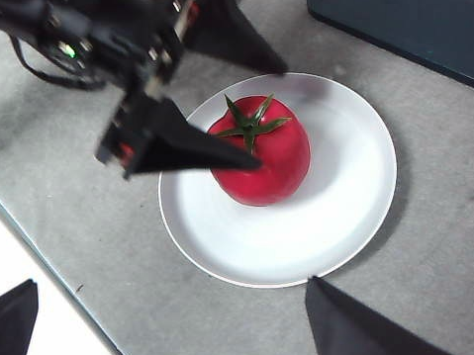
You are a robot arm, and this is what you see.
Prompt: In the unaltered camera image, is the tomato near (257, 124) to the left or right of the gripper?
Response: Right

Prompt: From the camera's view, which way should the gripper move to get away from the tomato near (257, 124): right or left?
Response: Left

